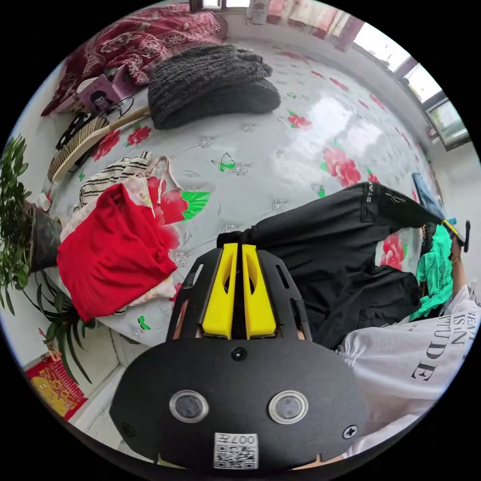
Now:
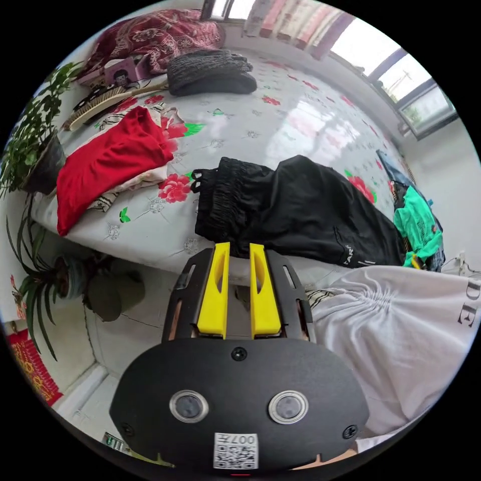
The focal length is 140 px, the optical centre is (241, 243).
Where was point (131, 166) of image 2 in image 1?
[130, 287]
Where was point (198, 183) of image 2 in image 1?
hidden
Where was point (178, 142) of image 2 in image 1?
[178, 232]
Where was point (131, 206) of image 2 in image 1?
[147, 316]
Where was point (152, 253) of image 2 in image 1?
hidden
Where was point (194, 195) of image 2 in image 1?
hidden
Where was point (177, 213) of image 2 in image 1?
hidden
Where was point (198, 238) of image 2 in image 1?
hidden
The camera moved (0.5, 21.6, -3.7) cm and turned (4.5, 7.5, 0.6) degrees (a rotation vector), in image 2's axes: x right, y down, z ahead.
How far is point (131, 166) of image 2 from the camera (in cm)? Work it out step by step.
Match in image 1: (130, 287)
Lens distortion: too large to triangulate
Depth ≈ 17.8 cm
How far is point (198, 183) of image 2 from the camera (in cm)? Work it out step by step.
Match in image 1: hidden, so can't triangulate
Depth ≈ 22.4 cm
